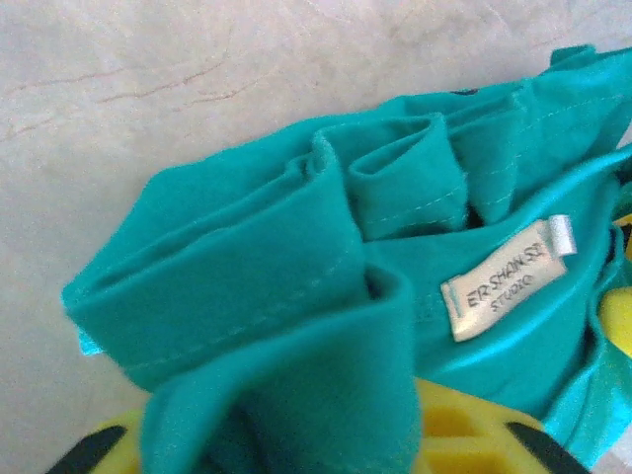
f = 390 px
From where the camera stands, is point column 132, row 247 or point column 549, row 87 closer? point column 132, row 247
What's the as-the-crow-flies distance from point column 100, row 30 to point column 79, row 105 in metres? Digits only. 0.015
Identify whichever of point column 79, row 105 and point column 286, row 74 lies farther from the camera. point column 286, row 74
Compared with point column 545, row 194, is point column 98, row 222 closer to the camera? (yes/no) Yes
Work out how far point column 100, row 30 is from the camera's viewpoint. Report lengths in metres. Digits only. 0.075
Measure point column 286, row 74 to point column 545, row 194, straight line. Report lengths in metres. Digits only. 0.079
